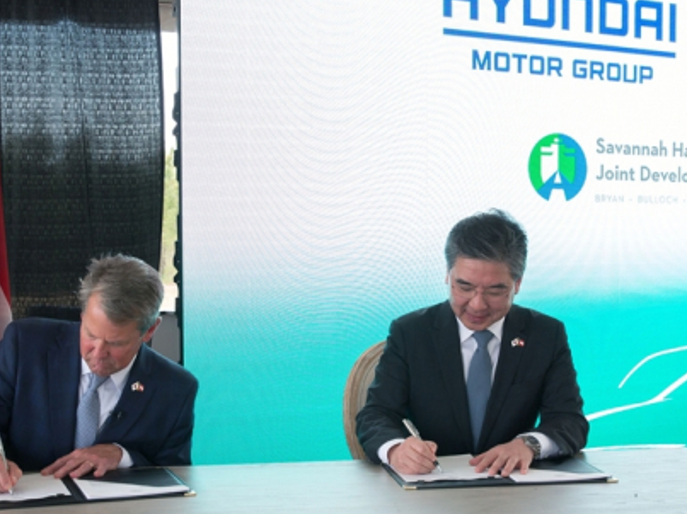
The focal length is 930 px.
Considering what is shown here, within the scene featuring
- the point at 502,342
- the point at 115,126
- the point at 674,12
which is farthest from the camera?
the point at 674,12

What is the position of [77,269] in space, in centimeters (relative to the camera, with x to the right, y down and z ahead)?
(-104, 5, 359)

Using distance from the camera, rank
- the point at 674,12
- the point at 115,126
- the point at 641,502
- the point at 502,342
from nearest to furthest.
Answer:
the point at 641,502
the point at 502,342
the point at 115,126
the point at 674,12

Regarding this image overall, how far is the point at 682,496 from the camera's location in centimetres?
214

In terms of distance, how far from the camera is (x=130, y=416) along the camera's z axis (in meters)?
2.34

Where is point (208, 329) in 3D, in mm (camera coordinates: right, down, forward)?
(-527, 283, 3612)

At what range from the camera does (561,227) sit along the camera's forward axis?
4329 millimetres

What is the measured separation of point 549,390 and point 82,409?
4.14 ft

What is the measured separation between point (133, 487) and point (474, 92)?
2.62m

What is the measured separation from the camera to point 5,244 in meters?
3.47

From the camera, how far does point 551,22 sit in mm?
4248

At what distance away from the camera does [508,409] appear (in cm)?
256

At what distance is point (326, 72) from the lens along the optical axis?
3.79 meters

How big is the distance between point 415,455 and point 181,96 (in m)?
1.87

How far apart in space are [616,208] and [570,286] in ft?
1.48

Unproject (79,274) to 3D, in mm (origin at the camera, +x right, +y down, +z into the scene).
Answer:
(-1030, 70, 3585)

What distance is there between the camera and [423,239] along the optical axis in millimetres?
4021

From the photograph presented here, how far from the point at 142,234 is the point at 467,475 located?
1.89 metres

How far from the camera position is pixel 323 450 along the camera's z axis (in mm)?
3869

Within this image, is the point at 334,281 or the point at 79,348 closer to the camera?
the point at 79,348

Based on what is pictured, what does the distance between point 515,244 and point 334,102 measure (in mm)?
1575

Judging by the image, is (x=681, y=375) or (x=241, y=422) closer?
(x=241, y=422)

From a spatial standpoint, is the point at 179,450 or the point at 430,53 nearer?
the point at 179,450
